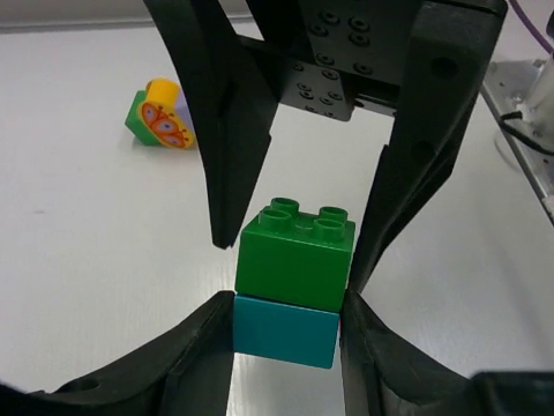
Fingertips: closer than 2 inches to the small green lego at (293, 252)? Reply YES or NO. YES.
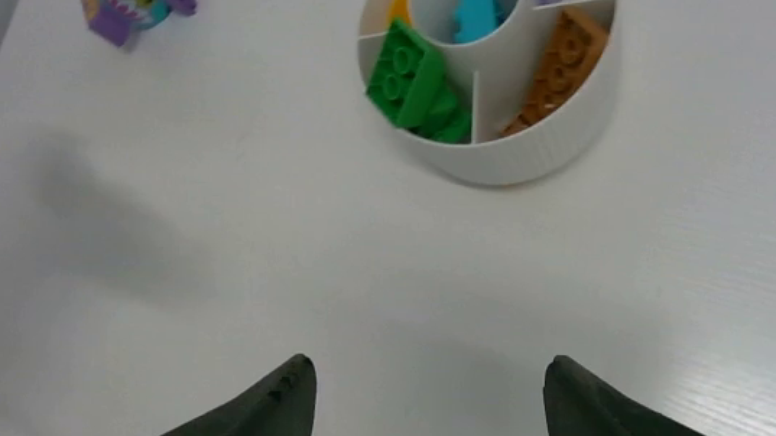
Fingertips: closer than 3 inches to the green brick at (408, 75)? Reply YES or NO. NO.
